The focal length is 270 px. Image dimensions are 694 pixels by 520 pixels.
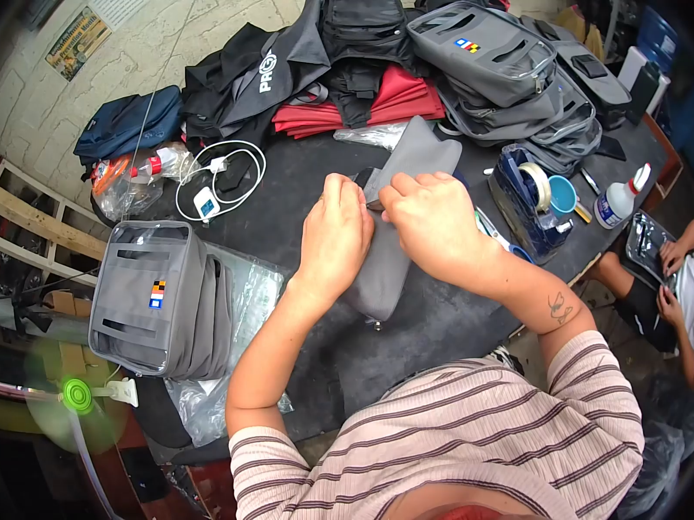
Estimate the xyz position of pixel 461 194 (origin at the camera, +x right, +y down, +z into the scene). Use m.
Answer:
(0.099, -0.056, 0.210)

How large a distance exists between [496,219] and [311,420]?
20.96 inches

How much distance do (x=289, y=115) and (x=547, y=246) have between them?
61.0 cm

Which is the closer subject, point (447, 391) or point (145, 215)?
point (447, 391)

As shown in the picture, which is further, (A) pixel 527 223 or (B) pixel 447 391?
(A) pixel 527 223

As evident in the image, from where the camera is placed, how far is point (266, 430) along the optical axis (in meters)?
0.251

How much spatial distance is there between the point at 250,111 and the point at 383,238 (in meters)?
0.526

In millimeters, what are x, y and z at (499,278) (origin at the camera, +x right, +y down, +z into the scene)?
(135, 16, 209)

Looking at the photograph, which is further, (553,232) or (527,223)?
(527,223)

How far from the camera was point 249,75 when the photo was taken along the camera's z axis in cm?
57.1

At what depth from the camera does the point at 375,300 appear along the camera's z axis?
0.957 ft

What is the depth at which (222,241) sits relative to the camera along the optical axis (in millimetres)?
611

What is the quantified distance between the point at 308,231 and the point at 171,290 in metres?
0.269

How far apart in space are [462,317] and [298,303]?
31.8 cm

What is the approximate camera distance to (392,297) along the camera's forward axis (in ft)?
0.952

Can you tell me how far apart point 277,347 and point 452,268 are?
0.192 meters

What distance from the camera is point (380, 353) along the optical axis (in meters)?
0.457

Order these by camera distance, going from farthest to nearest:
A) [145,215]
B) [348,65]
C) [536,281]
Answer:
[145,215] > [348,65] > [536,281]

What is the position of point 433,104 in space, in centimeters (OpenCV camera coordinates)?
(18.8, -33.5, 48.4)

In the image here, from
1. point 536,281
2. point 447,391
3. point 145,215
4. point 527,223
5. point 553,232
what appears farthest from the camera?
point 145,215

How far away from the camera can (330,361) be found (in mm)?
472

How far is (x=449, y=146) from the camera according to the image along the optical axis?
29.8 cm

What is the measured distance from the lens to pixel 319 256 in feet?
0.841
